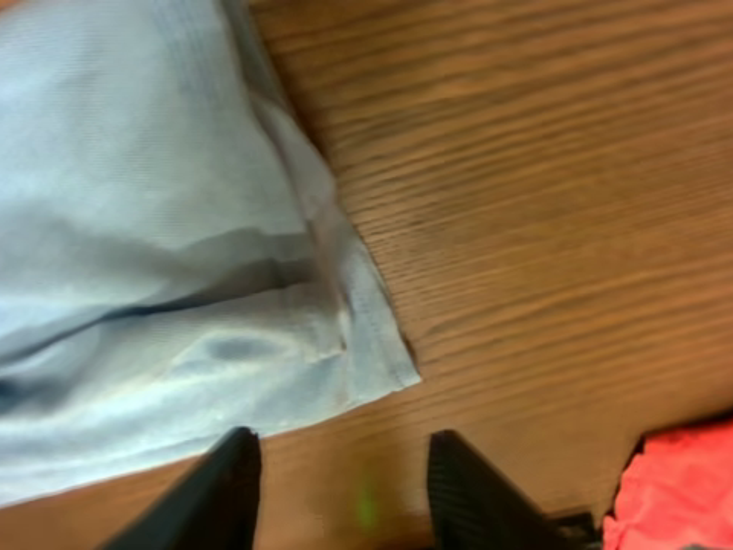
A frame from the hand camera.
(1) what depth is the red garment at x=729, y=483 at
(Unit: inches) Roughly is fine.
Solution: About 12 inches.
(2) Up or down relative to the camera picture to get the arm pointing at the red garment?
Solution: Down.
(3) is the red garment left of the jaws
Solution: No.
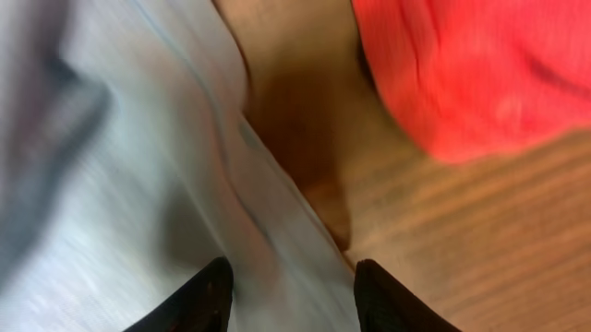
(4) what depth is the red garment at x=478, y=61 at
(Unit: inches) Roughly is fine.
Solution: About 3 inches.
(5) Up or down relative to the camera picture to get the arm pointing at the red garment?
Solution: Up.
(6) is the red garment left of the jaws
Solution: No.
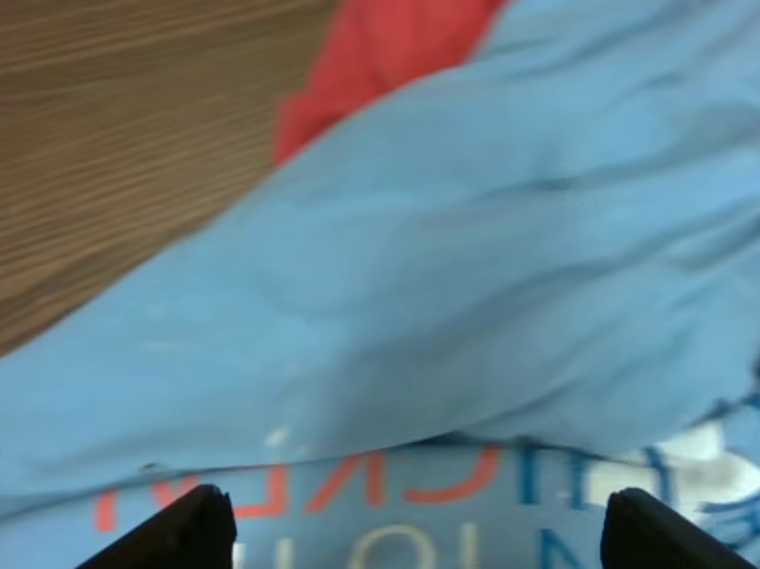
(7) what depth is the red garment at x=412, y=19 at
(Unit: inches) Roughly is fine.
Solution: About 12 inches.
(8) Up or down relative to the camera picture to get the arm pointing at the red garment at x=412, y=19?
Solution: Up.
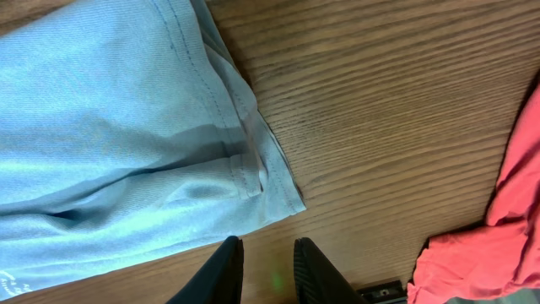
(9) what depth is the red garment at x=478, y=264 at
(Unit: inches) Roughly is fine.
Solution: About 12 inches.
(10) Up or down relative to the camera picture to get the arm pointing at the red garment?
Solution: Down.
